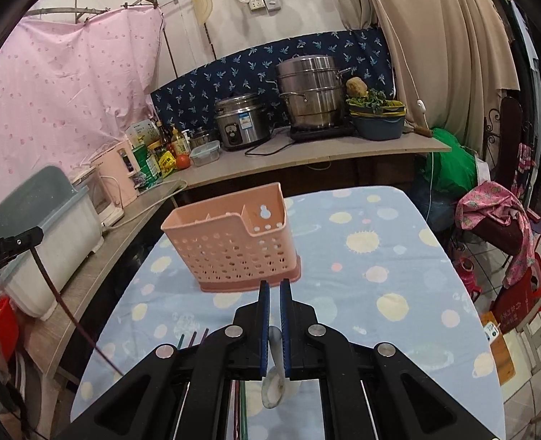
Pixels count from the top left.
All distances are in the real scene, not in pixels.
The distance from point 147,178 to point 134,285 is 61.3 cm.
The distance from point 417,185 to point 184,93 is 137.5 cm.
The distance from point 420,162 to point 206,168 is 93.9 cm.
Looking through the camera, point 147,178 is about 89.2 cm away.
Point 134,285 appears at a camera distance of 44.2 cm.
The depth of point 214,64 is 101.0 cm.
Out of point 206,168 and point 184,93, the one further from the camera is point 184,93.
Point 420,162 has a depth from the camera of 80.1 cm.
